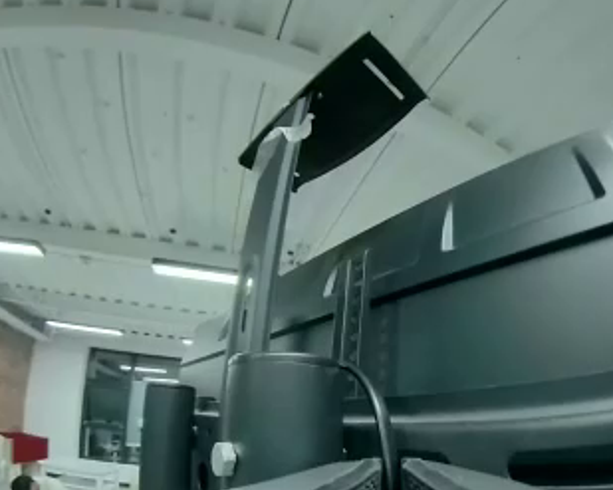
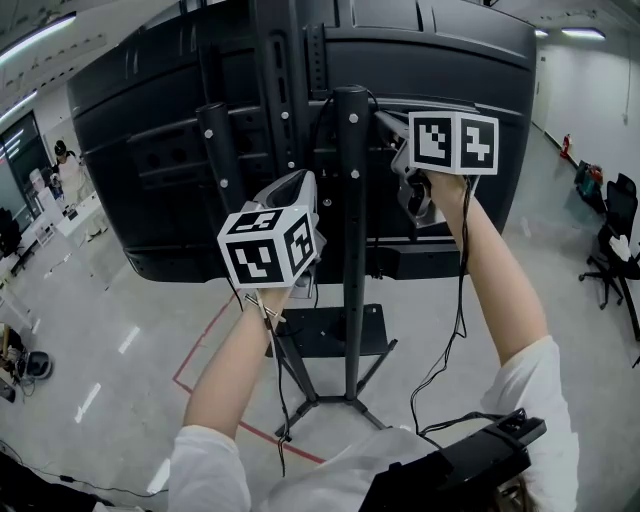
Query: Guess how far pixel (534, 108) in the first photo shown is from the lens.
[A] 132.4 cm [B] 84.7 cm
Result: A
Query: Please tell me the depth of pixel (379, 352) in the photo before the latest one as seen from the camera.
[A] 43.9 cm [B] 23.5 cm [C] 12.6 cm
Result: B
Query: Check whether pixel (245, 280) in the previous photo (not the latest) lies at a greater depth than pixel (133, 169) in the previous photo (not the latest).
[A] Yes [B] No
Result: B
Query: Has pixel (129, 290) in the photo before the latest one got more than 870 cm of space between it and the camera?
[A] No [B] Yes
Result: A
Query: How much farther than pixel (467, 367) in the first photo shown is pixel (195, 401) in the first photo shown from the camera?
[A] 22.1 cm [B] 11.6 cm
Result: B
